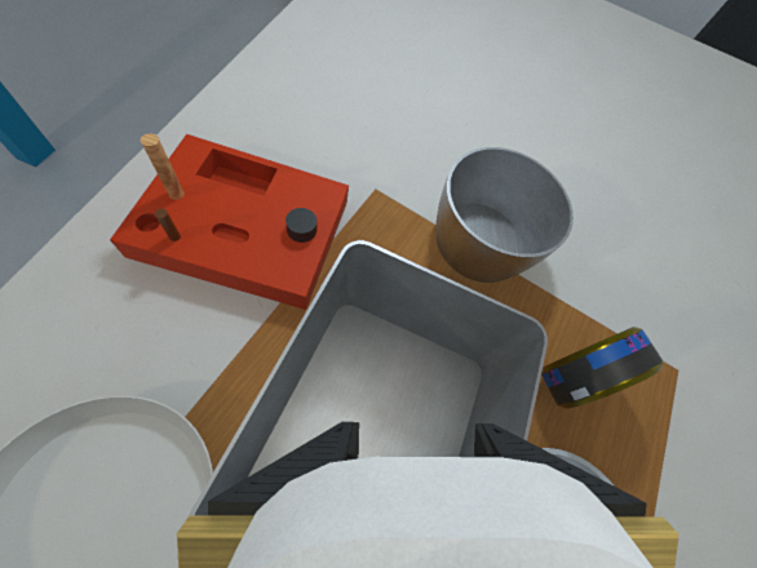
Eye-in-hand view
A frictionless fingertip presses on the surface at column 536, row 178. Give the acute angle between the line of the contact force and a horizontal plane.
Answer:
3°
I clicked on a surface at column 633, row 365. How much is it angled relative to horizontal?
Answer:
10°
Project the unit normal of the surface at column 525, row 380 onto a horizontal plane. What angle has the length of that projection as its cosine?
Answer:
0°
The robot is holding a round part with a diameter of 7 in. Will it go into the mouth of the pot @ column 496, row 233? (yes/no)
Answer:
no
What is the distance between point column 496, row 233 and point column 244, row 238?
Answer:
9 in
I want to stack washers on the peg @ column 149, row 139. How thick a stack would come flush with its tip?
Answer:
2 in
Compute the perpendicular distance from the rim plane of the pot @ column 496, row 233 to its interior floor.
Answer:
3 in
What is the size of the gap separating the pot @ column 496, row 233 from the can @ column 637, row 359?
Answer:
3 in
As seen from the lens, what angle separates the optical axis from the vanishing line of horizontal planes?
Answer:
64°
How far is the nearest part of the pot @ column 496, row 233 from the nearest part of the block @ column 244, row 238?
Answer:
3 in
